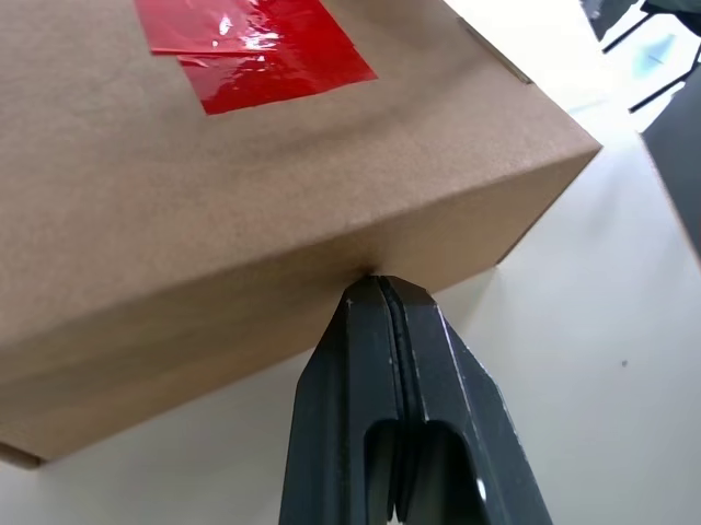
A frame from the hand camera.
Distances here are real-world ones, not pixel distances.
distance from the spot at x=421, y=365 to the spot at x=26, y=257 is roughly 5.9 centimeters
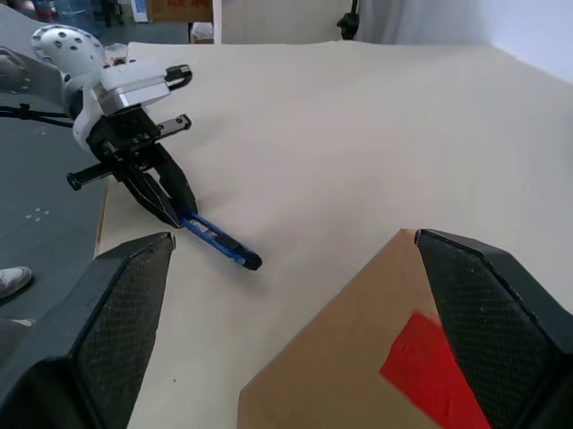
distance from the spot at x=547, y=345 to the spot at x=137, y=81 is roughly 25.7 centimeters
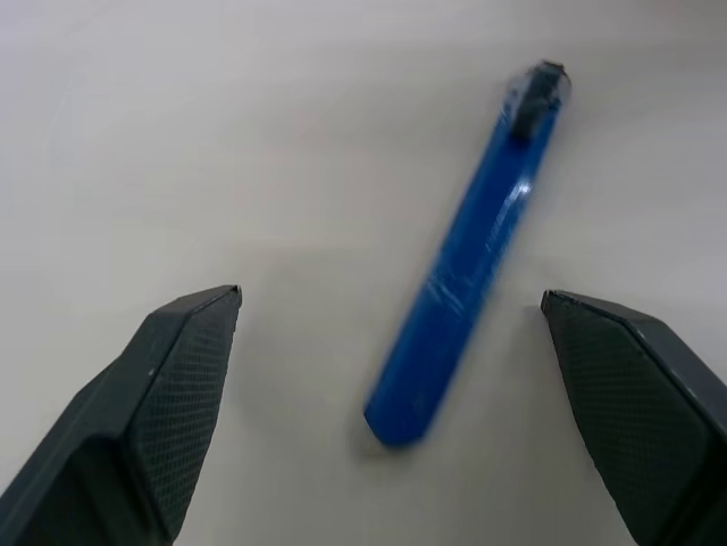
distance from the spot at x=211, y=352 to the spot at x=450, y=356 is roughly 4.9 centimeters
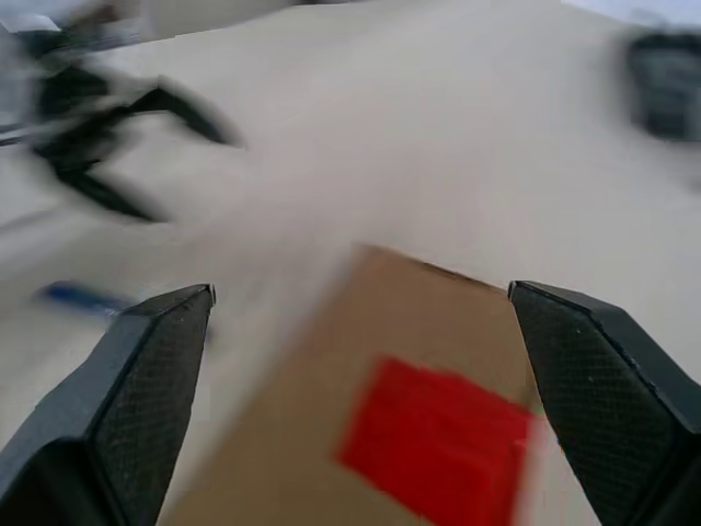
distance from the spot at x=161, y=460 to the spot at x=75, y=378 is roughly 2.0 centimeters
